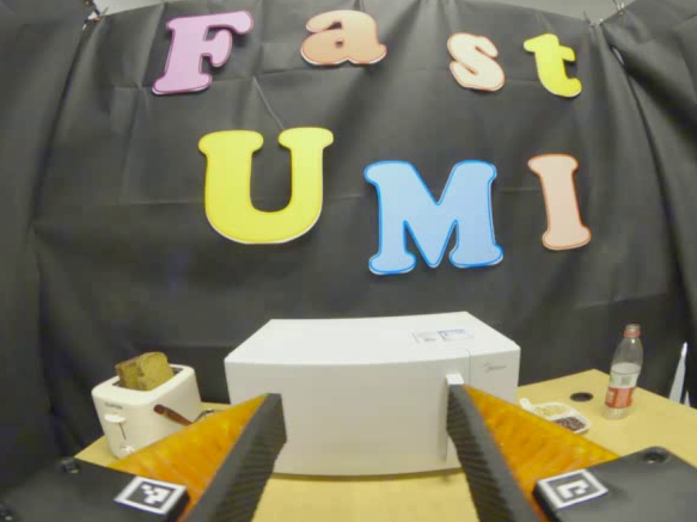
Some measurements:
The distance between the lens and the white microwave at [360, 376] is 51.8 cm.
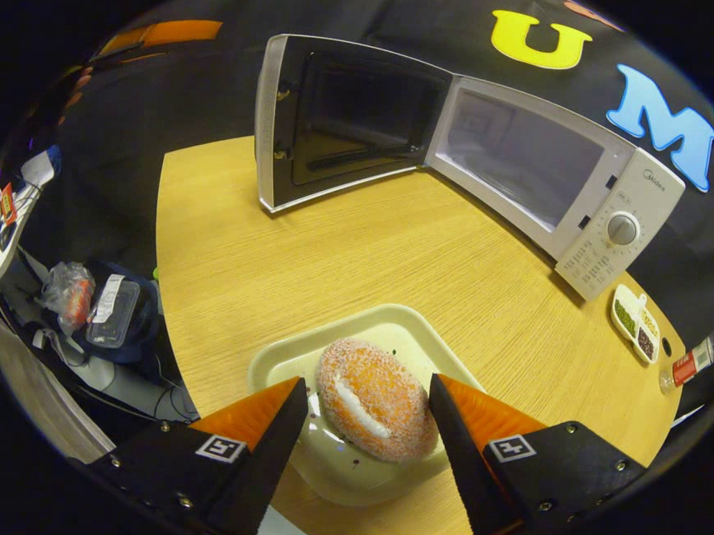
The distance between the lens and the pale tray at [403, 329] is 22.4 cm.
